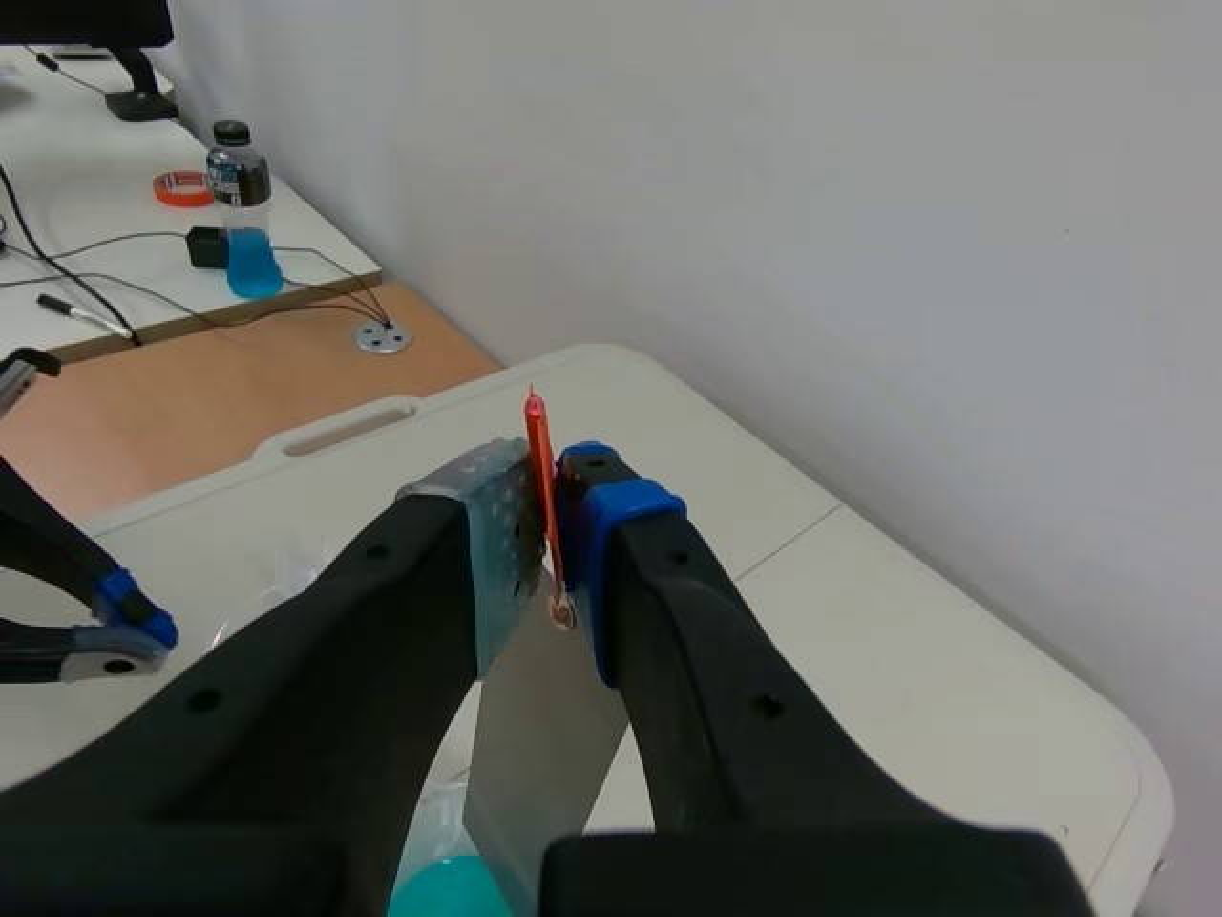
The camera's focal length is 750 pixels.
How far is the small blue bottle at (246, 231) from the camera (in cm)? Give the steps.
Real size ≈ 22.6 cm
Opposite edges: (231, 121), (256, 297)
Size in pixels = sqrt((256 - 231)^2 + (297 - 121)^2) = 178 px
Depth = focal length * real size / size in pixels = 750 * 22.6 / 178 = 95.2 cm
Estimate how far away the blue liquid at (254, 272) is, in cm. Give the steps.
Real size ≈ 8.9 cm
Opposite edges: (254, 230), (254, 297)
Size in pixels = 297 - 230 = 67 px
Depth = focal length * real size / size in pixels = 750 * 8.9 / 67 = 99.6 cm
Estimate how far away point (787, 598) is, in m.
0.512
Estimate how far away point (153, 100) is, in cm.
137.7
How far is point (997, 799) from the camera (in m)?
0.427
